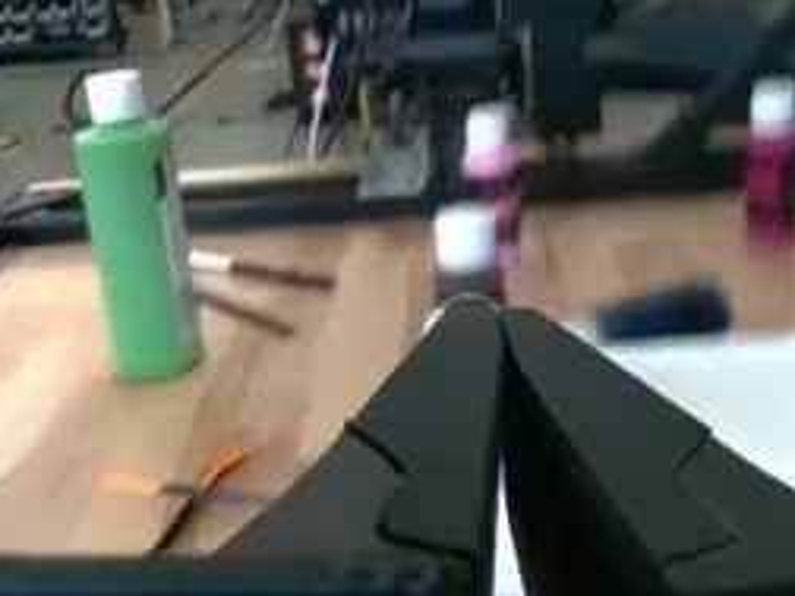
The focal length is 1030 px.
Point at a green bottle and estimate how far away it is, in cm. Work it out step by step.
Location: (118, 231)
Opposite edges: (88, 233), (181, 218)
Size in the image = √((181 − 88)² + (233 − 218)²) = 94 px
Physical size ≈ 4.1 cm
Distance from the camera = focal length × physical size / size in the image = 1030 × 4.1 / 94 = 44.9 cm
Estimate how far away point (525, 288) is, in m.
0.47
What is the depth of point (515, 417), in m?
0.09
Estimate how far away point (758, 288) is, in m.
0.46
